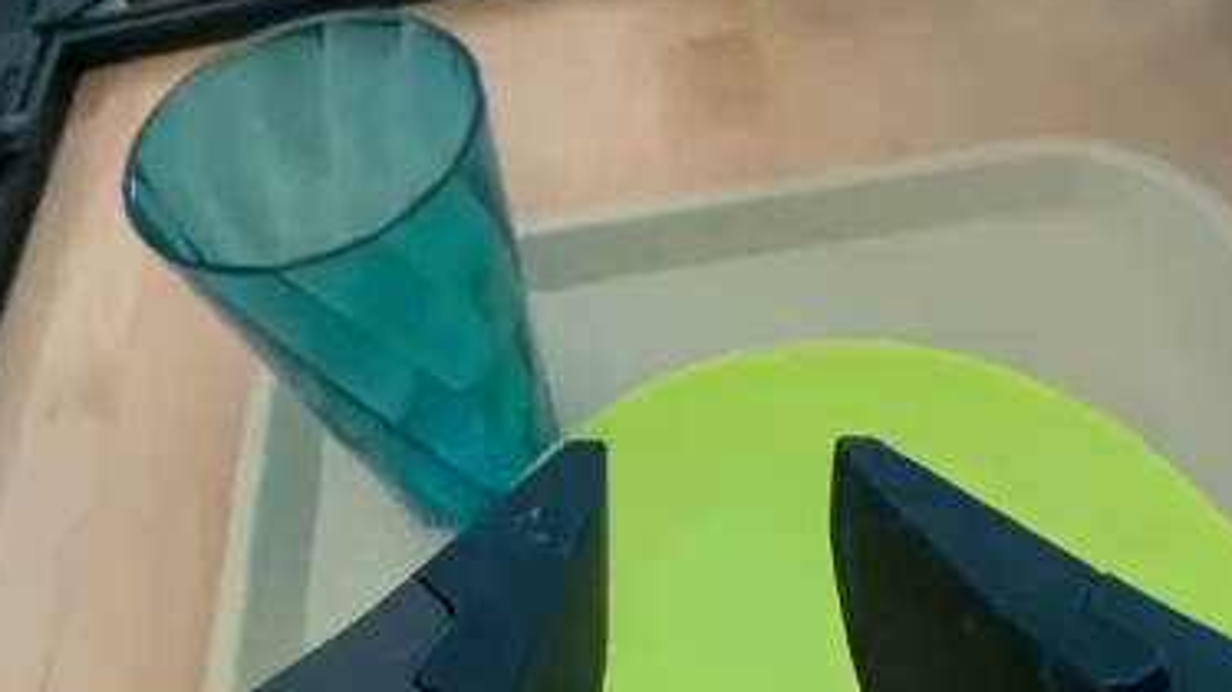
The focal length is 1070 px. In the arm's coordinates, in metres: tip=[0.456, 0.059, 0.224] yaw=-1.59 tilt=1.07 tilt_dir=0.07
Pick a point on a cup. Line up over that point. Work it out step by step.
Cup: pixel (357, 265)
Where the gripper would land: below the image
Offset right in the image ≈ -0.084 m
Offset up in the image ≈ 0.110 m
Image right, in the arm's axes = (cos(yaw), sin(yaw)) = (cos(-1.59), sin(-1.59)) = (-0.019, -1.000)
Image up, in the arm's axes = (-sin(yaw), cos(yaw)) = (1.000, -0.019)
Move = offset right · image right + offset up · image up = -0.084 · (-0.019, -1.000) + 0.110 · (1.000, -0.019) = (0.112, 0.082) m
New position = tip + move = (0.456, 0.059) + (0.112, 0.082) = (0.568, 0.141) m
Distance to move = √(0.112² + 0.082²) = 0.139 m
Lined up to begin with (within 0.02 m)? 0.139 ≥ 0.02, so no
